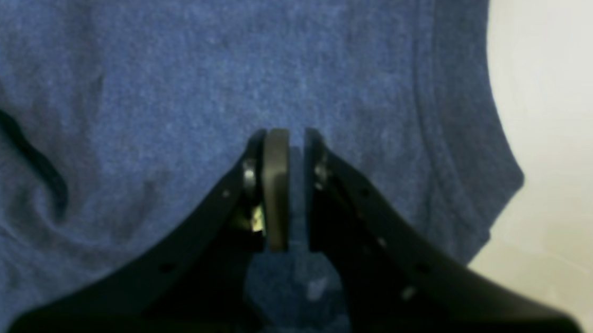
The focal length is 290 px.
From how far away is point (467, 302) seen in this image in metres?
0.049

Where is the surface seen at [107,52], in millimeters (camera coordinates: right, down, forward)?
(-89, -54, 141)

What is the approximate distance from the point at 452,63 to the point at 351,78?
4.1 centimetres

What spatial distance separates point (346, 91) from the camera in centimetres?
12.3

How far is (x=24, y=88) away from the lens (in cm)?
14.5

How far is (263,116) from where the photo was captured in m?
0.131

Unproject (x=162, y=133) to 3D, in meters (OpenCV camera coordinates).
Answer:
(-0.062, -0.015, 0.138)

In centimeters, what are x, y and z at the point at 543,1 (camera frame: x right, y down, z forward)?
(10.1, -6.8, 11.2)

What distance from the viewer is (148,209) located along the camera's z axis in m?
0.144

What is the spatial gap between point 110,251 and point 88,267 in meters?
0.013

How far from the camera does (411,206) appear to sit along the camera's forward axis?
0.390ft

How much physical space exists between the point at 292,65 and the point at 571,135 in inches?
4.80

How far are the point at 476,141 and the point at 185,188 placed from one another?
13.0cm

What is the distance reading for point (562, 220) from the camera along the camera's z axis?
119 mm

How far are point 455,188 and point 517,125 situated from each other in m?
0.039

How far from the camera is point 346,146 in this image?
0.124 meters

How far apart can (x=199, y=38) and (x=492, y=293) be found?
0.139 metres

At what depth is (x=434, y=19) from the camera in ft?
0.376
